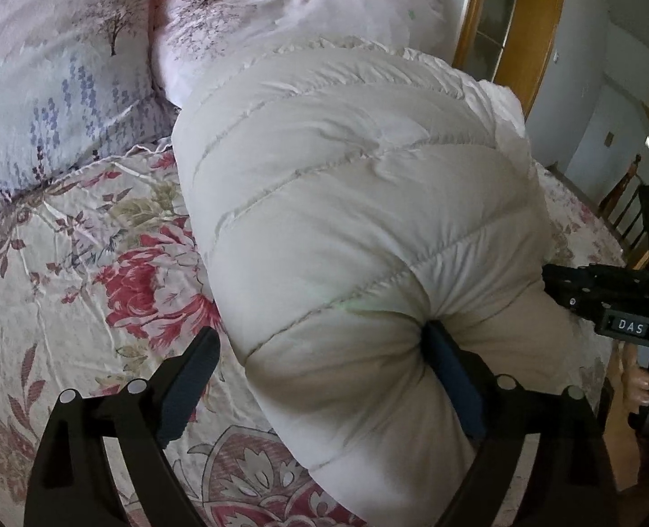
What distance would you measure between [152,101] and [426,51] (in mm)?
444

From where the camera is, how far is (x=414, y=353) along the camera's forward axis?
0.10 m

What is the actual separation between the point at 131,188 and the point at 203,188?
16.4cm

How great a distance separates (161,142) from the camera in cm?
27.3

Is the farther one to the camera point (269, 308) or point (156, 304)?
point (156, 304)

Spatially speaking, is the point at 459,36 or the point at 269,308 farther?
the point at 459,36

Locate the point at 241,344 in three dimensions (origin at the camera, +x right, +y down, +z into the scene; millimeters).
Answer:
(-32, 32, 101)

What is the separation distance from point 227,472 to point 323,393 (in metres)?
0.07

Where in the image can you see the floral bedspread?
(74, 274)

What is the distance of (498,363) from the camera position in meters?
0.09

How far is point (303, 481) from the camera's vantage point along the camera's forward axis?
0.328 ft

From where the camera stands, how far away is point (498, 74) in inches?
42.55

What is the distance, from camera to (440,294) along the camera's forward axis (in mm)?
98

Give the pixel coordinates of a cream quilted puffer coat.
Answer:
(353, 211)

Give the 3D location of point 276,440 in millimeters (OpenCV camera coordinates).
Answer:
(-23, 86, 113)

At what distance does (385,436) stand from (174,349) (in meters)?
0.12

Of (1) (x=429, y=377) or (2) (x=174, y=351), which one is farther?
(2) (x=174, y=351)

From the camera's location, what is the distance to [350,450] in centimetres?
7.6

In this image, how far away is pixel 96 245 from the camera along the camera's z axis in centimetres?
17.1
